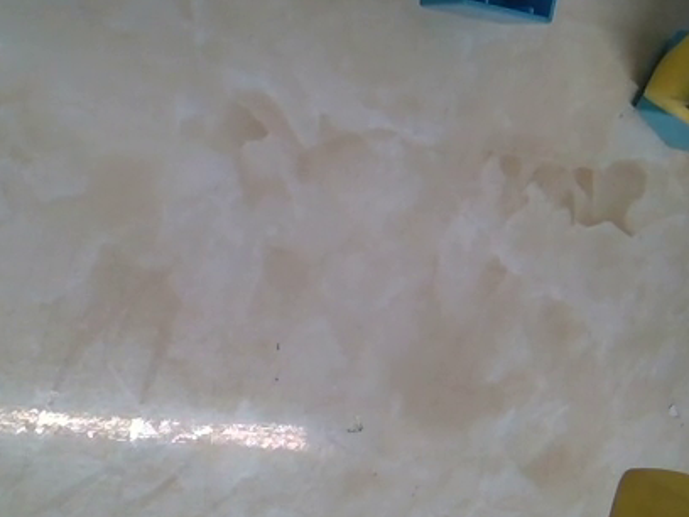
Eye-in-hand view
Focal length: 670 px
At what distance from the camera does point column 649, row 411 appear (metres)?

0.316

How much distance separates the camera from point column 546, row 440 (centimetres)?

28.3

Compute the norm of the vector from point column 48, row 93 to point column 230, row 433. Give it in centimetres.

11.2

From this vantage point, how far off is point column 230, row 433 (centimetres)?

20.2

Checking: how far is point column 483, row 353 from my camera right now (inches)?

9.8

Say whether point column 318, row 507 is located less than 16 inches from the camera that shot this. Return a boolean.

true

